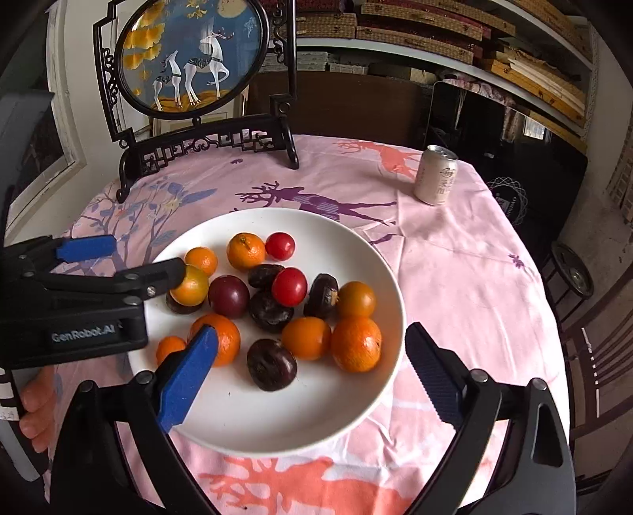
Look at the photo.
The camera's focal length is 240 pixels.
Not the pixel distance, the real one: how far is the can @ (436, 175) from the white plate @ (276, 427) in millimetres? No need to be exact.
379 mm

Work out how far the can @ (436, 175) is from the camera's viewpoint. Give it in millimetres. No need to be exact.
327 mm

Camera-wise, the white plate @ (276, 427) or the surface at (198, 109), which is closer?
the white plate @ (276, 427)

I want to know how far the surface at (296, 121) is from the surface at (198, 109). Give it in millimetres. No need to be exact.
751 mm

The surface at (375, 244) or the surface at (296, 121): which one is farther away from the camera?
the surface at (296, 121)

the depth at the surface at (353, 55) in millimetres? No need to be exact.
844 mm

